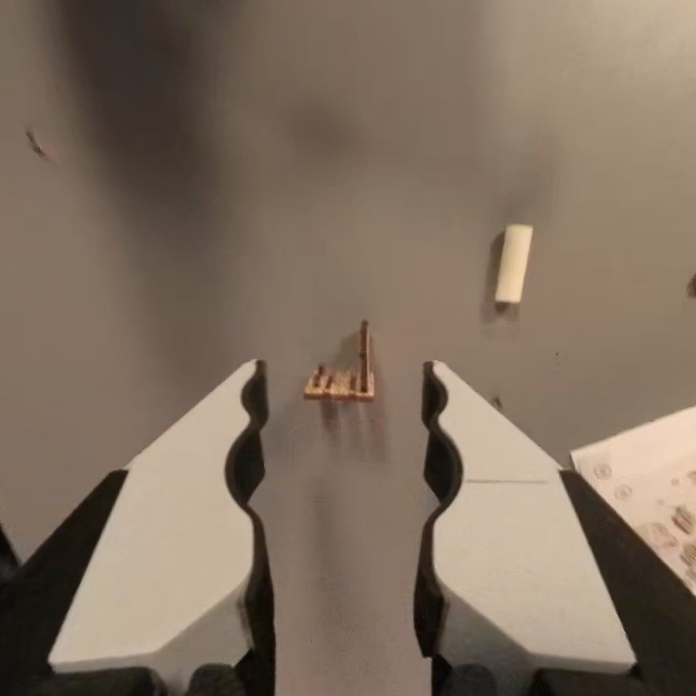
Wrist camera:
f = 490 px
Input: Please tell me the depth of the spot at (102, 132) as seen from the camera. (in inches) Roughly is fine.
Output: I'd say 8 in.
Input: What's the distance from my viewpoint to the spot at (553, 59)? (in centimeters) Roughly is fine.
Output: 19 cm.
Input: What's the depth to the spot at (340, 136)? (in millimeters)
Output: 194 mm or so.
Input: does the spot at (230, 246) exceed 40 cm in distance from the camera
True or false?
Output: false
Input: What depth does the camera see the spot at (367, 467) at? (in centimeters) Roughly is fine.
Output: 22 cm or so.
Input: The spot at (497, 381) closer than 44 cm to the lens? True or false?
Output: true
